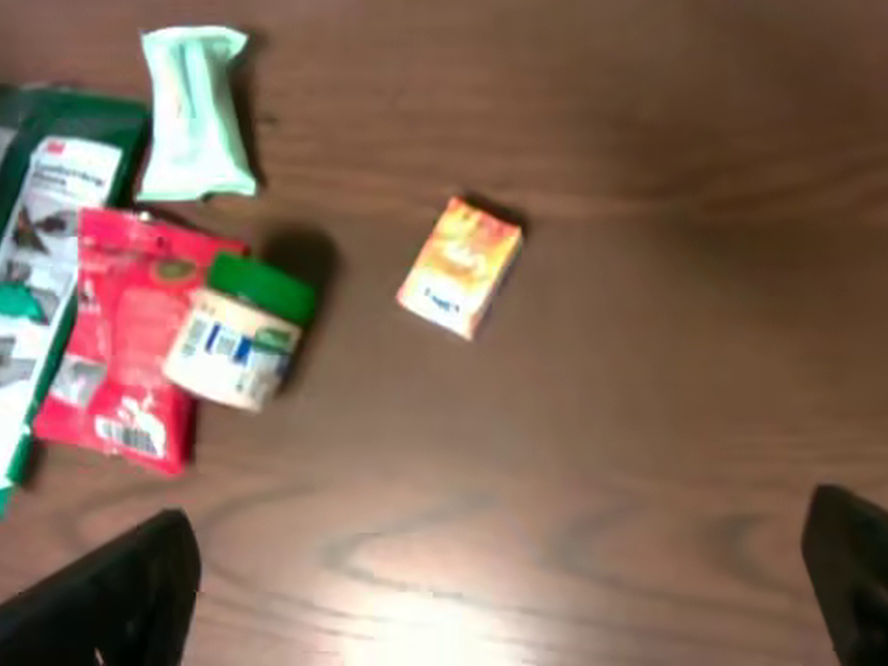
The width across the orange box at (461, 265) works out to 55 millimeters.
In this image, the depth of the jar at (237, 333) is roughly 341 millimeters.
